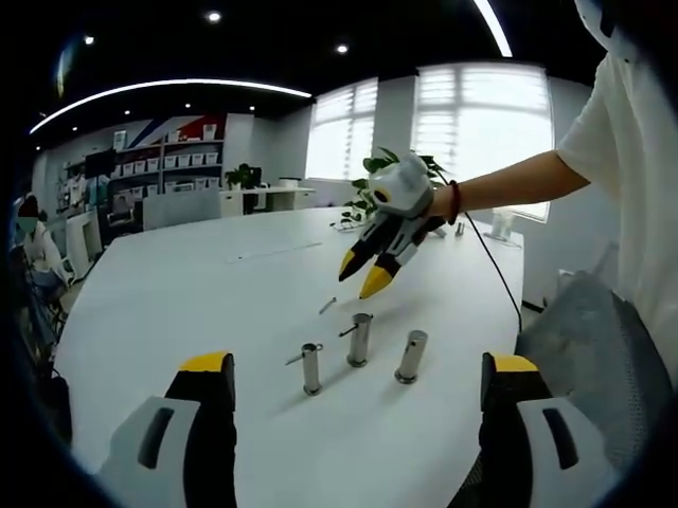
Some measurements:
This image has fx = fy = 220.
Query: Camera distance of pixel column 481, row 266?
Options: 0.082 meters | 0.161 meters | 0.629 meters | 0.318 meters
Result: 0.629 meters
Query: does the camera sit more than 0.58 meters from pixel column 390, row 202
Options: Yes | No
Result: No
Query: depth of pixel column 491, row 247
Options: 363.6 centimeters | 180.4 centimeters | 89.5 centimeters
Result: 89.5 centimeters
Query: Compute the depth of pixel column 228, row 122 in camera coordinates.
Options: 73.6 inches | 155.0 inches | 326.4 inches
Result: 155.0 inches
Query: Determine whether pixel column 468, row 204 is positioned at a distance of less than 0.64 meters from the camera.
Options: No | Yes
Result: Yes
